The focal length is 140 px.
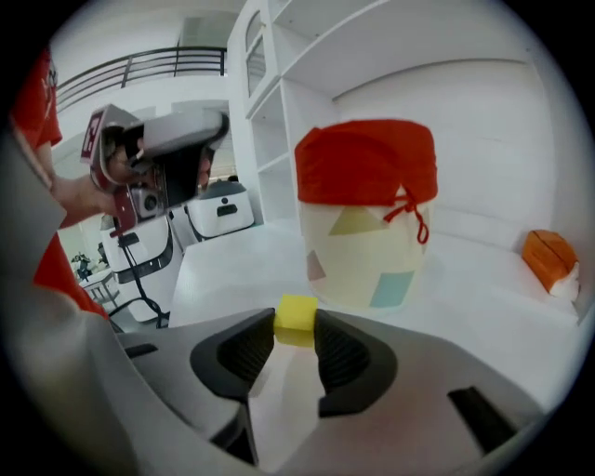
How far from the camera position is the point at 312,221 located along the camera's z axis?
143 mm

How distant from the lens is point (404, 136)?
78 mm

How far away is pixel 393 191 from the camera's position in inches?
3.76

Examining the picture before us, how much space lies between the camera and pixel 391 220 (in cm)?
10.5

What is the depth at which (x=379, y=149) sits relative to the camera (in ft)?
0.285

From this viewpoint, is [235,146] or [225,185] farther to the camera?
[235,146]

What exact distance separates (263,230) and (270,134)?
42.5 centimetres

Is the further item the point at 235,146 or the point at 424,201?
the point at 235,146

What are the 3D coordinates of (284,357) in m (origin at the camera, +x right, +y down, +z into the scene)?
(-0.017, 0.142, 0.136)

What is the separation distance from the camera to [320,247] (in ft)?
0.481

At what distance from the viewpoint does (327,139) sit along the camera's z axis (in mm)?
100

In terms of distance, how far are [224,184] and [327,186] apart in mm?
1115

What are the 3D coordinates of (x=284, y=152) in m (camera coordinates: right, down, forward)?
(-0.062, -0.391, 0.590)

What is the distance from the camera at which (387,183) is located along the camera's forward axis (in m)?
0.095

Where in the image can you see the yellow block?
[296,315]

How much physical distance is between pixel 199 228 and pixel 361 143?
1154 millimetres

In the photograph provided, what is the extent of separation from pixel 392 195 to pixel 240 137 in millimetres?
1674
